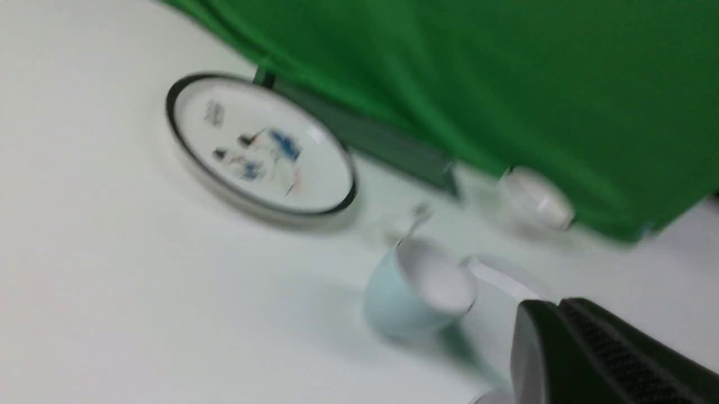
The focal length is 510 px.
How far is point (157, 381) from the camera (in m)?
0.292
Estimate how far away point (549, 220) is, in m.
0.649
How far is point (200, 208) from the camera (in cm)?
39.3
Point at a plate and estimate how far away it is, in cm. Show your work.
Pixel: (271, 160)
Endpoints: (167, 95), (349, 204)
Size in the image = √((349 − 167)² + (204 − 95)²) = 212 px
Actual size ≈ 18.2 cm
Distance from the camera = focal length × actual size / size in the image = 510 × 18.2 / 212 = 43.8 cm
